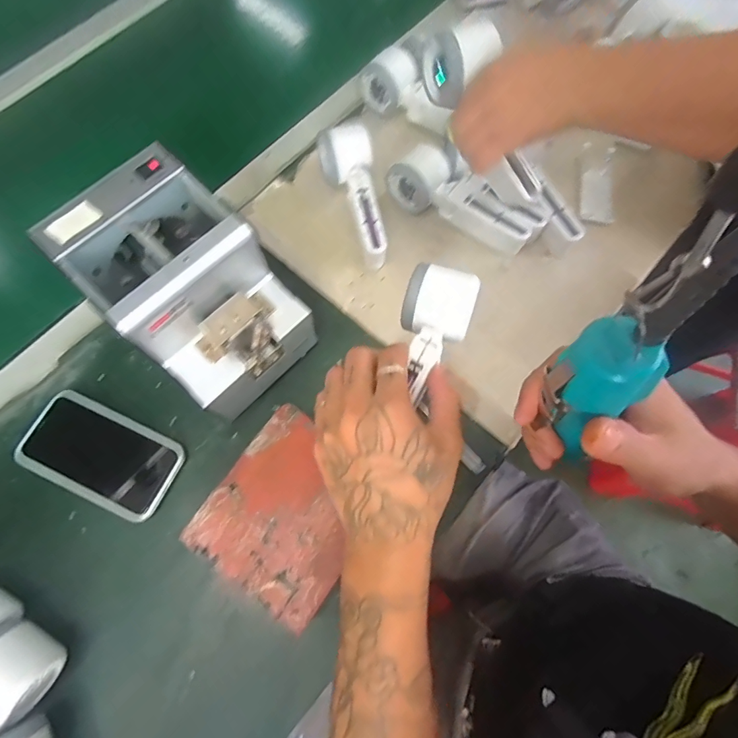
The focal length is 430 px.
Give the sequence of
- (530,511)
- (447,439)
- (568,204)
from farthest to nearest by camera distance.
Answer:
1. (530,511)
2. (568,204)
3. (447,439)

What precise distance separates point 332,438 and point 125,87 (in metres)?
0.644

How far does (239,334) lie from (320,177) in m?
0.266

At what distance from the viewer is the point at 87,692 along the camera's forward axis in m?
0.361

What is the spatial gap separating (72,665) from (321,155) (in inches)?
22.15

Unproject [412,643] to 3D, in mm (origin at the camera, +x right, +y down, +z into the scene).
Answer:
(26, 167, 262)

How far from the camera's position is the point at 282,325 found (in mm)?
377

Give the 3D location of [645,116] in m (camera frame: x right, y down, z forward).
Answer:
(0.197, -0.180, 0.305)

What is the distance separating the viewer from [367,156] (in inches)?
19.16

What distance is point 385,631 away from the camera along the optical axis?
257mm

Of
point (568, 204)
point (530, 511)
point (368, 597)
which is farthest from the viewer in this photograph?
point (530, 511)

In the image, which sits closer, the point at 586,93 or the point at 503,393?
the point at 586,93

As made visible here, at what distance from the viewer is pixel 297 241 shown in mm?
495

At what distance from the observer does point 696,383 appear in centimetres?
114.4

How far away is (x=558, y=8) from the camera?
598mm

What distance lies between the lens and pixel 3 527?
0.383 m

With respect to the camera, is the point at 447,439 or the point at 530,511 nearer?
the point at 447,439

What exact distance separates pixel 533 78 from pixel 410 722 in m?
0.453

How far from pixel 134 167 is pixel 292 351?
197 mm

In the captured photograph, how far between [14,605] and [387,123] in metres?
0.631

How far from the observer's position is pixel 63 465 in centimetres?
40.6

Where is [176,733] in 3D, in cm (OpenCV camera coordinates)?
(-16.8, 31.9, 37.5)

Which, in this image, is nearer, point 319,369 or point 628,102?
point 628,102
